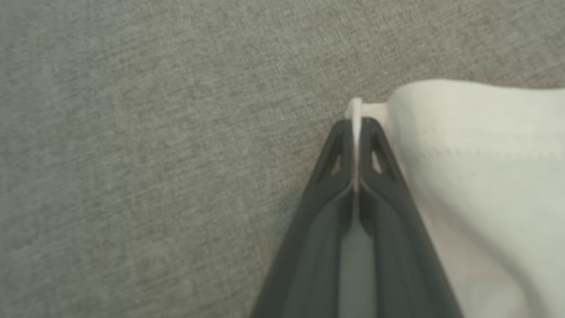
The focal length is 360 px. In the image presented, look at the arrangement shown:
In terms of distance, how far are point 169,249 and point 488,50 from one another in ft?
0.32

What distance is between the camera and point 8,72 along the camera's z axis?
0.391ft

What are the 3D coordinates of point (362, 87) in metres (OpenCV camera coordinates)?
(0.022, -0.019, 0.092)

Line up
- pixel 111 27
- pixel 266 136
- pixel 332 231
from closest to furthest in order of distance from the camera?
1. pixel 332 231
2. pixel 266 136
3. pixel 111 27

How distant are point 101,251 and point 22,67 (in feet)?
0.22

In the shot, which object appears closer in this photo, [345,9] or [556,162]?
[556,162]

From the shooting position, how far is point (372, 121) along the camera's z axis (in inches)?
3.51

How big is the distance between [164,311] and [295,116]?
0.06 meters

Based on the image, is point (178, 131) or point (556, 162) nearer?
point (556, 162)

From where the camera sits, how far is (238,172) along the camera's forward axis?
0.310 ft

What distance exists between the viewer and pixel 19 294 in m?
0.10

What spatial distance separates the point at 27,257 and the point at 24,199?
15mm

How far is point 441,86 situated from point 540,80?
0.03 meters

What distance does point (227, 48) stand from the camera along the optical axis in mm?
103

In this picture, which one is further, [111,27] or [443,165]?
[111,27]

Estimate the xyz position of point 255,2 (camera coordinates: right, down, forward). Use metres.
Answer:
(-0.008, -0.048, 0.106)

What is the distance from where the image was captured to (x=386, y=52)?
0.09m

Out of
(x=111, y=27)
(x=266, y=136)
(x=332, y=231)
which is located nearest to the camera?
(x=332, y=231)

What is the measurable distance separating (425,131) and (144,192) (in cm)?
7.4

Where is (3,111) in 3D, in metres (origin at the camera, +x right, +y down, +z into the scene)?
(-0.082, -0.014, 0.115)

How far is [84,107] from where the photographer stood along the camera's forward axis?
10.9cm

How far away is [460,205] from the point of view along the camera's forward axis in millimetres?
80

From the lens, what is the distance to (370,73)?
3.63 inches
